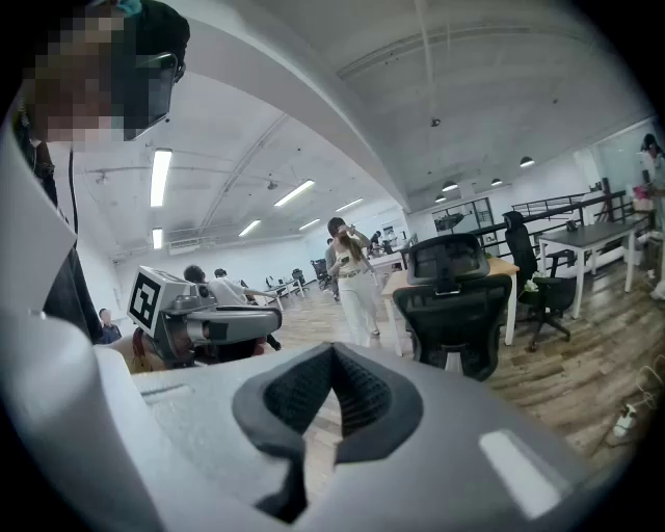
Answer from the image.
**The surface at (388, 271) — depth?
A. 2.9 meters
B. 4.5 meters**
B.

**What's the 3D distance the surface at (379, 124) to the surface at (311, 171)?
A. 2.2 meters
B. 0.5 meters
C. 1.3 meters
D. 0.8 meters**
A.

**Where along the depth axis is the surface at (311, 171), counting from the camera?
A. 4.0 meters
B. 8.3 meters**
A.

**Let me know the depth of the surface at (379, 124).
A. 2.5 meters
B. 1.1 meters
C. 1.7 meters
D. 3.9 meters**
A.

**Let me know the depth of the surface at (207, 165).
A. 2.1 meters
B. 1.1 meters**
A.

